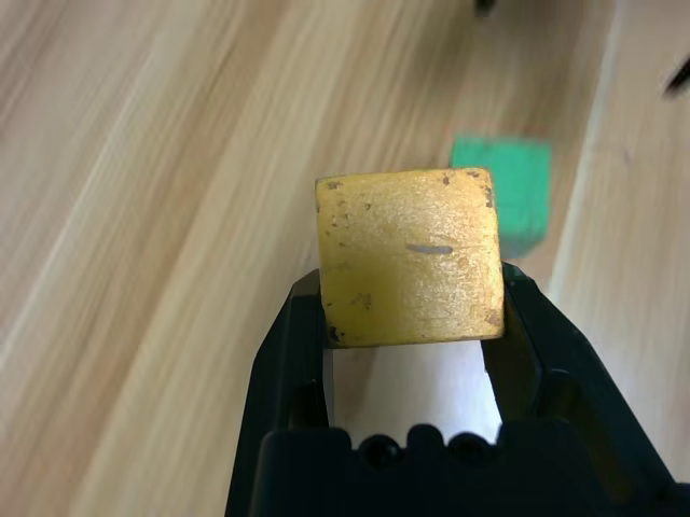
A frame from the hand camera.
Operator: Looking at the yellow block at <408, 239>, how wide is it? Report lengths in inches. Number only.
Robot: 1.7
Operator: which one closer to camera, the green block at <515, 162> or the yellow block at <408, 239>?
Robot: yellow block
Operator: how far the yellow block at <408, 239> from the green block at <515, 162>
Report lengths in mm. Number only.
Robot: 108
